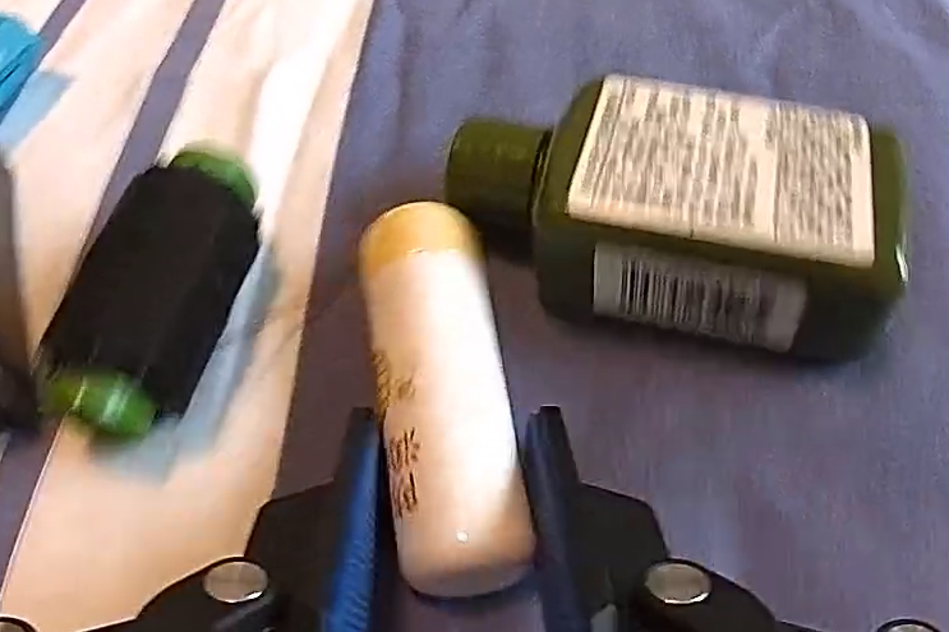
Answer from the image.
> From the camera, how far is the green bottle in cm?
11.6
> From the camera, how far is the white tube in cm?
11.3
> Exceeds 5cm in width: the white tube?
No.
